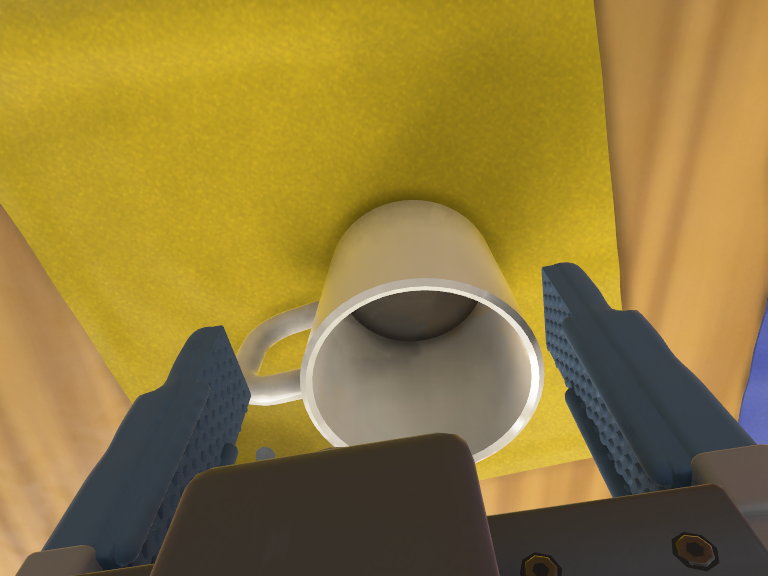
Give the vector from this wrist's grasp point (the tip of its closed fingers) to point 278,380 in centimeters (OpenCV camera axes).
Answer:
(-3.9, 1.9, 2.7)

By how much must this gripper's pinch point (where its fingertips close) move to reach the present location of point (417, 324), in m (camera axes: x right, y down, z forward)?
(0.015, 0.004, 0.094)

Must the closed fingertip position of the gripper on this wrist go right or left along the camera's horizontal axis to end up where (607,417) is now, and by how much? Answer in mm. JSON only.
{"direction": "right", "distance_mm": 47}

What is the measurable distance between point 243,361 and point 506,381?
10.1cm

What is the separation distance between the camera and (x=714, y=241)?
0.244 metres

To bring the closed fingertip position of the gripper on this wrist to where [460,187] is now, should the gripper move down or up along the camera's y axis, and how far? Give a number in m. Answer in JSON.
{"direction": "up", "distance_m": 0.058}

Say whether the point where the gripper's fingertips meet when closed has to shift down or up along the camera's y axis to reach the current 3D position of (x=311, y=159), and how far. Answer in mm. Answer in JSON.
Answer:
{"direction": "up", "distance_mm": 69}

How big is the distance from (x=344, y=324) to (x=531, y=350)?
0.318 ft

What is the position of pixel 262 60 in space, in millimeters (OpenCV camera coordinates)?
(-48, -89, 202)

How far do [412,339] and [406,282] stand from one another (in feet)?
0.352

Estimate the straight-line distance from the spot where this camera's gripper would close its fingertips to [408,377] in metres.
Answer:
0.078

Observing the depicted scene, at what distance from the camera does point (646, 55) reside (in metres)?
0.207

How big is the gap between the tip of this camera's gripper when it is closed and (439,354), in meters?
0.089

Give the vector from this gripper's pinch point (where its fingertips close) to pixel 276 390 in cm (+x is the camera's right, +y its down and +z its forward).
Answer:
(-3.9, 2.2, 2.6)

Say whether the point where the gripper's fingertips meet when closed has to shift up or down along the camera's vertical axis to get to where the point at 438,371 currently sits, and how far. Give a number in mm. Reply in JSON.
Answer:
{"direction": "down", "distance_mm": 23}

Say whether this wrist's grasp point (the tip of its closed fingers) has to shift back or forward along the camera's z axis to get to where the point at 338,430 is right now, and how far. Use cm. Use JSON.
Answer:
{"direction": "forward", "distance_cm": 2.5}

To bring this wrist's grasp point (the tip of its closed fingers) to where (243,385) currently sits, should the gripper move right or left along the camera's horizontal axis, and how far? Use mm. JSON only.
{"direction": "left", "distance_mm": 45}

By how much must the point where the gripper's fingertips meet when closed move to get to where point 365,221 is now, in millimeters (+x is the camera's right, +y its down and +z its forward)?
(-9, -42, 59)

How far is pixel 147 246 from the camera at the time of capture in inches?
9.38

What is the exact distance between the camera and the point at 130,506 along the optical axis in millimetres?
97
